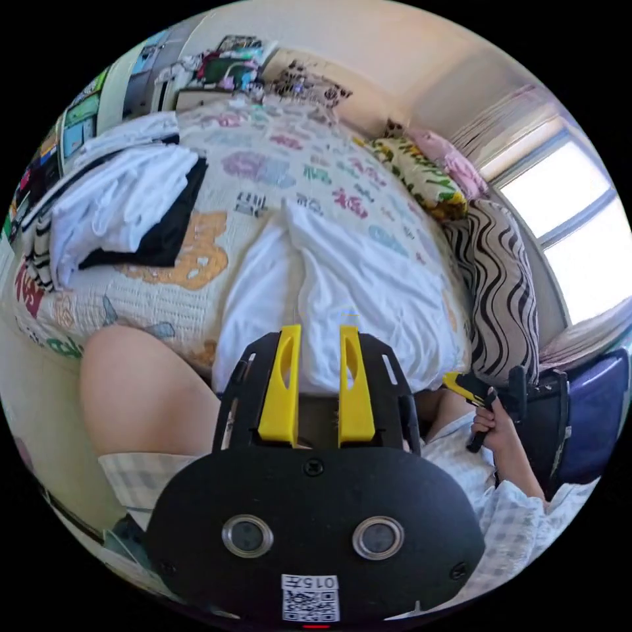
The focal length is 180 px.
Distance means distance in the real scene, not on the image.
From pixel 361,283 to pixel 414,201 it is 89.9 centimetres.
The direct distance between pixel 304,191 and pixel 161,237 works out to 32.2 centimetres.
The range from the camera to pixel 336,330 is 27.3 centimetres.
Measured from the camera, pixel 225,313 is 20.1 centimetres away.
